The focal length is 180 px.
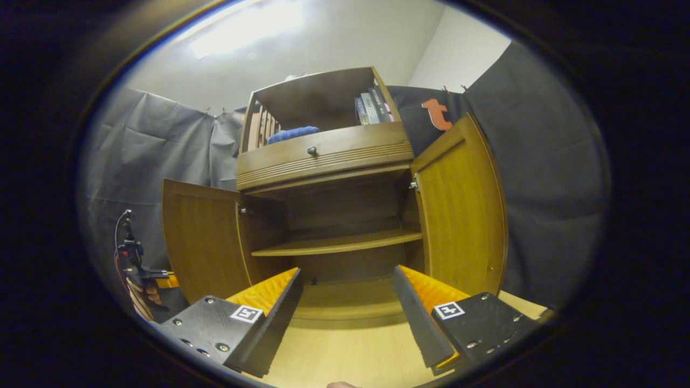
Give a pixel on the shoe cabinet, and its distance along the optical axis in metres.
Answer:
(329, 215), 0.746 metres

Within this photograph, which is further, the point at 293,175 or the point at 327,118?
the point at 327,118

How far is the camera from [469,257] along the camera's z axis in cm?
21.2

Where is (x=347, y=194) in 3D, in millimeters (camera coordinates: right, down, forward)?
(5, -16, 753)

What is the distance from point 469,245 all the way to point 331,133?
43.7cm

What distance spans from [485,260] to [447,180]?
16.8 cm

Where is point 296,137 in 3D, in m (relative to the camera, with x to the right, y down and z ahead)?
(-0.149, -0.204, 0.469)

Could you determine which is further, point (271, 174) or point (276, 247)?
point (276, 247)

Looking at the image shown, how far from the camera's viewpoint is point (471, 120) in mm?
158

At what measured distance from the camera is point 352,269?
736 mm

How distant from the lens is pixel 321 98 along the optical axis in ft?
2.265

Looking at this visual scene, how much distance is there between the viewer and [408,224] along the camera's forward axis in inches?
22.77

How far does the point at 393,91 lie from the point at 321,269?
122.2 cm

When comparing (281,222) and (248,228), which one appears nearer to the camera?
(248,228)

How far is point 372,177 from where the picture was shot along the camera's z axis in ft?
1.608

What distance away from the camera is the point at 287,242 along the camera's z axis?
64.1 cm

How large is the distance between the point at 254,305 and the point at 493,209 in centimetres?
26.1

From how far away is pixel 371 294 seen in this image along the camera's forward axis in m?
0.555
